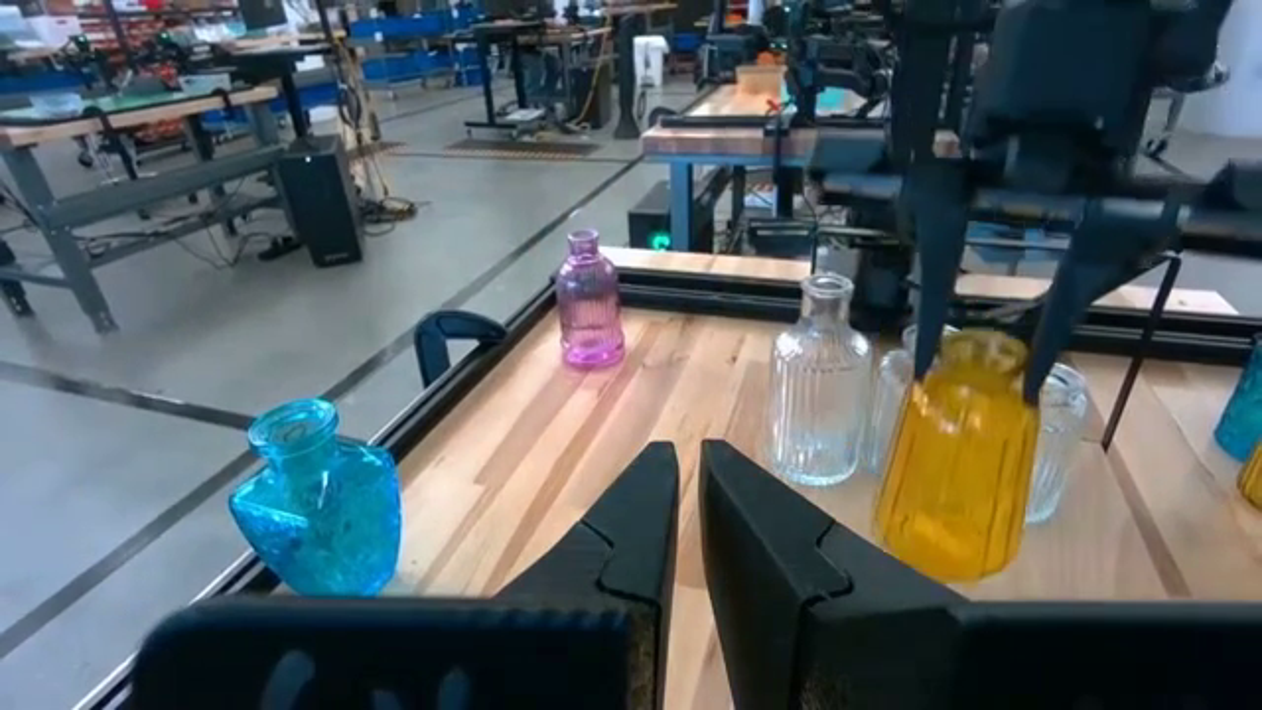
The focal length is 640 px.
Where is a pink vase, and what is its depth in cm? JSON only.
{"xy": [588, 304], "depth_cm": 61.8}
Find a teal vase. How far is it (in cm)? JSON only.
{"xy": [320, 499], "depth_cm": 34.7}
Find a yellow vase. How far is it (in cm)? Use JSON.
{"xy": [957, 458], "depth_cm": 27.8}
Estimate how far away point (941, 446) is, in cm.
28.0
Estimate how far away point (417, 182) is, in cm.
507.7
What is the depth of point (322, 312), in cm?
310.0
